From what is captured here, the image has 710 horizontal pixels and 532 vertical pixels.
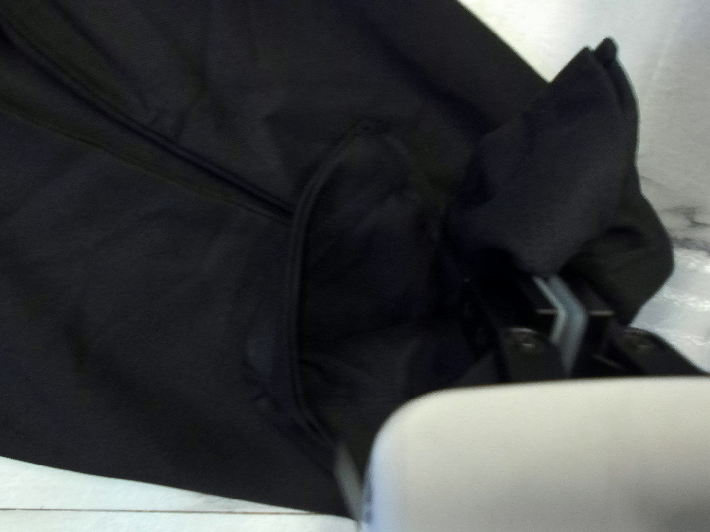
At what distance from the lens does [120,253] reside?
0.618 ft

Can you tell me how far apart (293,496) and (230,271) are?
4.62 inches

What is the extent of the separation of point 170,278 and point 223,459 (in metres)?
0.087

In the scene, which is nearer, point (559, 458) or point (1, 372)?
point (559, 458)

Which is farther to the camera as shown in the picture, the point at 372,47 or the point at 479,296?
the point at 372,47

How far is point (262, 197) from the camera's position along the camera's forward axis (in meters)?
0.204

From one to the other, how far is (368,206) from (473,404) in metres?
0.141

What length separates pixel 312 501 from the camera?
252mm

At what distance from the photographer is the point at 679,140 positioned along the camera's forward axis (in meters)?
0.295

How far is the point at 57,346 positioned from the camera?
0.611 ft

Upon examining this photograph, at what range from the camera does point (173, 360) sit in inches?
8.14

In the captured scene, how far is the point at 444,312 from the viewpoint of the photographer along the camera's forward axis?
23.4 centimetres

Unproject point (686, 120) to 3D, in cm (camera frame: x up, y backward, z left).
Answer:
(7.6, -29.3, -17.3)

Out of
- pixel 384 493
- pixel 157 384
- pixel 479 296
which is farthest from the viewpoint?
pixel 157 384

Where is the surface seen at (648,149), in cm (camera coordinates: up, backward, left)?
(6.1, -28.8, -15.2)

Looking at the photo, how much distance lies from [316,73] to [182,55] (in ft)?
0.170

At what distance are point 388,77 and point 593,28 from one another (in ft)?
0.360

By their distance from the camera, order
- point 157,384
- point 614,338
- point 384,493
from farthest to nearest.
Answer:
point 157,384 → point 614,338 → point 384,493

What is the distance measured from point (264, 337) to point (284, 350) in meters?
0.014

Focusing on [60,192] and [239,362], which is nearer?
[60,192]

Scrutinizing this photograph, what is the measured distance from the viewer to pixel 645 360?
0.114 metres

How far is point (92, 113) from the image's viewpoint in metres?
0.174

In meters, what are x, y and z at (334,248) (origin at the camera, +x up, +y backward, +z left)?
(0.007, -0.217, 0.009)
